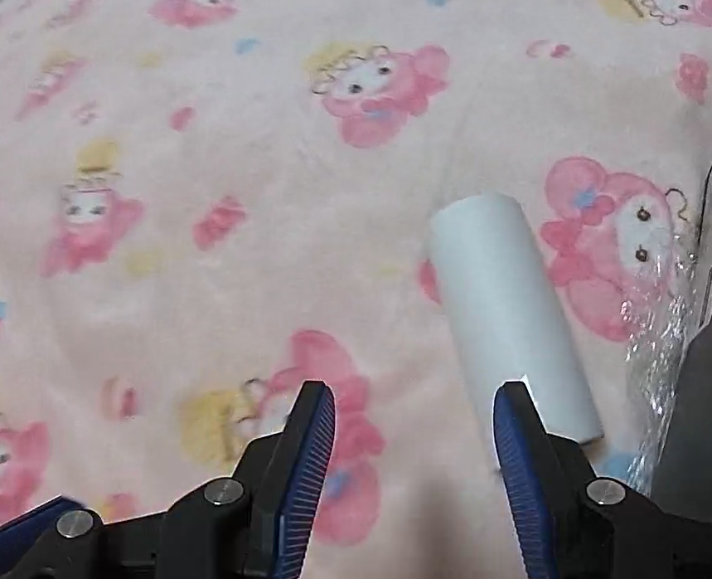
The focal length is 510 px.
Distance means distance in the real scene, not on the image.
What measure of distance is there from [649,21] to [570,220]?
0.16 meters

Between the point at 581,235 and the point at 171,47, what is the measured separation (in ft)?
1.08

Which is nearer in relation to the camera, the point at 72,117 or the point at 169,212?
the point at 169,212

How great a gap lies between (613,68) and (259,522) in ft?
0.89

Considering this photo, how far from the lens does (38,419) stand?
0.25 meters

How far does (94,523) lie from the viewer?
0.236ft

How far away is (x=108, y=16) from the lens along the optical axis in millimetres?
418

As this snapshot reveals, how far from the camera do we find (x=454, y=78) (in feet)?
0.86

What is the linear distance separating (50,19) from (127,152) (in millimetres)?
368

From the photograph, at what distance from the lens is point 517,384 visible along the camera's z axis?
11.4 centimetres

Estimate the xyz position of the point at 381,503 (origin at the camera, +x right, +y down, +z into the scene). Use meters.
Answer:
(0.008, 0.083, 0.186)

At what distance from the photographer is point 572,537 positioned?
2.72 inches

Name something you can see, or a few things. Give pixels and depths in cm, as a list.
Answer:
- pink cartoon blanket [253,109]: 29.4 cm
- white roll [515,313]: 17.1 cm

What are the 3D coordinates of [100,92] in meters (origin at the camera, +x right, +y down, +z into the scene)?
(-0.209, -0.153, 0.352)

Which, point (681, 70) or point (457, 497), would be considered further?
point (681, 70)

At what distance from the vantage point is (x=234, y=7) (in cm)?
35.9

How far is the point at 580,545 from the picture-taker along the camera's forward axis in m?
0.07

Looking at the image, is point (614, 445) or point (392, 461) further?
point (392, 461)
